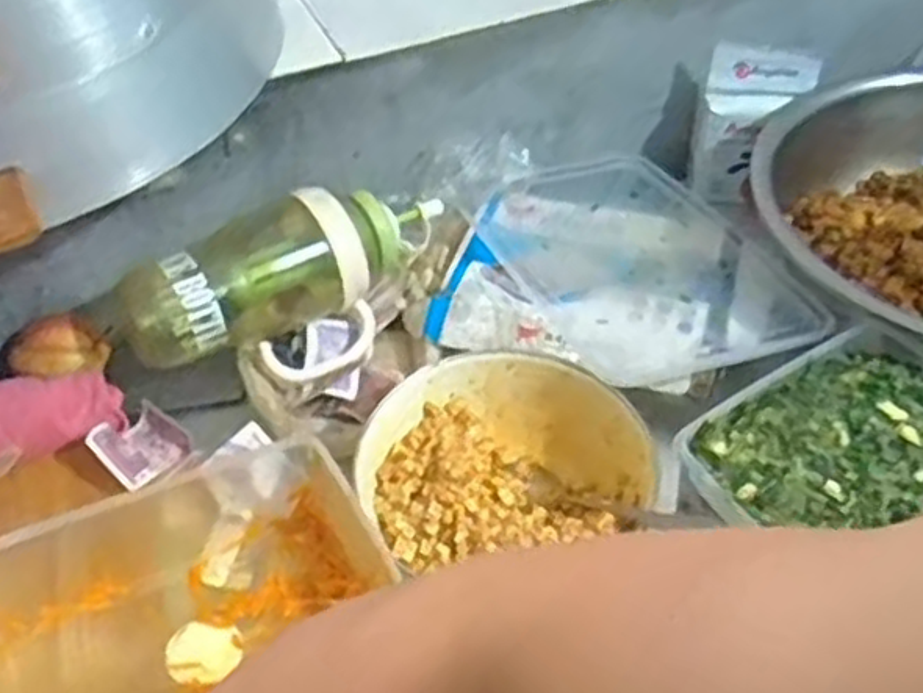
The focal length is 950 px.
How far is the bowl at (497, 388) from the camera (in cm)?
67.2
